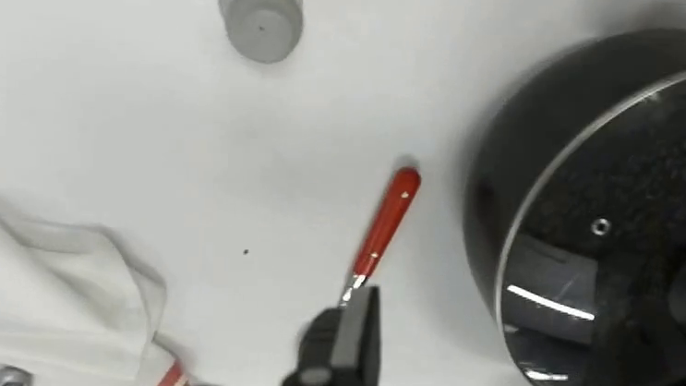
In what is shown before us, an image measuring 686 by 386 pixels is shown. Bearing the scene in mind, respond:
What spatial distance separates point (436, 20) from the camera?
0.396m

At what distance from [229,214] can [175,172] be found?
0.043m

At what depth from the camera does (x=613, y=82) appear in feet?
1.104

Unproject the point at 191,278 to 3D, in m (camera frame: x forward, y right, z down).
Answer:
(0.469, -0.100, 0.058)

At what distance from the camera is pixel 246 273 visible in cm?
47.2

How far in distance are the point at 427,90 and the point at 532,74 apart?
0.066 m

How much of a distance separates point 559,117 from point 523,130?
0.031m

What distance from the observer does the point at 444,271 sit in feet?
1.593

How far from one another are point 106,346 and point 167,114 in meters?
0.171

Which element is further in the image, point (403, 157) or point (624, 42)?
point (403, 157)

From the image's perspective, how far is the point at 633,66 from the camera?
1.113ft

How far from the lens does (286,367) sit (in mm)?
510

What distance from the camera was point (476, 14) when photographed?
15.59 inches

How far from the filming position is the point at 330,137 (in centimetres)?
42.6

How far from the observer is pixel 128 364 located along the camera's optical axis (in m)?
0.478

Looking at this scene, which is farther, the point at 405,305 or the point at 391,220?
the point at 405,305

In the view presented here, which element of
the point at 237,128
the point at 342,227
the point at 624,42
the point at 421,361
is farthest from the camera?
the point at 421,361

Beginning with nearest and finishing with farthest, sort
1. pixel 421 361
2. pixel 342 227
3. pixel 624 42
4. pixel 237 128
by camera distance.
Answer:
pixel 624 42 → pixel 237 128 → pixel 342 227 → pixel 421 361

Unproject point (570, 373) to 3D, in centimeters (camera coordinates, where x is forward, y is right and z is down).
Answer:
(42.5, 14.9, 11.9)

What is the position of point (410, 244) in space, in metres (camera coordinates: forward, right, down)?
(0.473, 0.048, 0.036)

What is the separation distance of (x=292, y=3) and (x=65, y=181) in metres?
0.186

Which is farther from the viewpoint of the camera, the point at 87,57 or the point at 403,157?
the point at 403,157

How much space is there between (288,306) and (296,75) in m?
0.170
